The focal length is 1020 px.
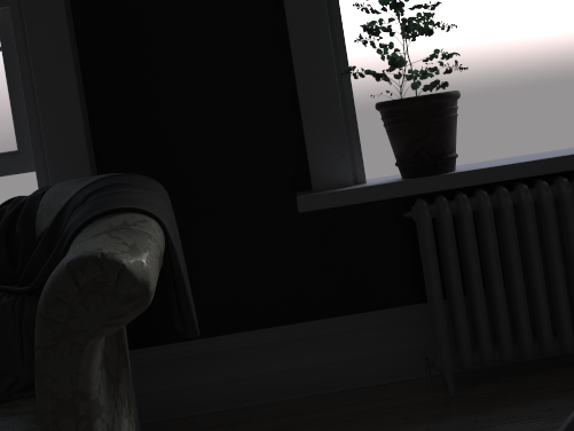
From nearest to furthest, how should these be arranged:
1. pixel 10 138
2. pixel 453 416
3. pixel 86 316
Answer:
pixel 86 316
pixel 453 416
pixel 10 138

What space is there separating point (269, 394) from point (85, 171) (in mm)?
1281

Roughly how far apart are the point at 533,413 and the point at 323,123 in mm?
1492

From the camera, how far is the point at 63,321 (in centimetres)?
293

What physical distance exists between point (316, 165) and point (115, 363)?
1.51 metres

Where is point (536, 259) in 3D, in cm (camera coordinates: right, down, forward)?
(104, 18, 421)

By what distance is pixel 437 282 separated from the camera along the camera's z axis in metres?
4.22

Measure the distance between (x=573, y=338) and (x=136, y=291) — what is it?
6.98ft

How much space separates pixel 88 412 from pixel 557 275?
214cm

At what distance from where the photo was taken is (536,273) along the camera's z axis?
422 cm

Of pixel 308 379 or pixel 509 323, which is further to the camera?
pixel 308 379

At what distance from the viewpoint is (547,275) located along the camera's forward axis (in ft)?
14.5

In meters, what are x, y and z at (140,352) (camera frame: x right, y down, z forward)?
(-0.65, 0.61, 4.63)

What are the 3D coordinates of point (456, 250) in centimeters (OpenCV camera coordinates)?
(71, 15, 422)

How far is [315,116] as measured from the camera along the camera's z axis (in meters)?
4.41

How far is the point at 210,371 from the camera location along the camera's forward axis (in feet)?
15.2

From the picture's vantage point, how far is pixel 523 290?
4227mm

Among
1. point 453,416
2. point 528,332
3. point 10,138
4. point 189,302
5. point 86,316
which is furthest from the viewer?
point 10,138

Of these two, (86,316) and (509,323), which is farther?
(509,323)

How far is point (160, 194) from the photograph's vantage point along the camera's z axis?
348 centimetres

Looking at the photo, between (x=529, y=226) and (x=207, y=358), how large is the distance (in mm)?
1543

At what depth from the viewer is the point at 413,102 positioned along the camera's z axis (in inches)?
165
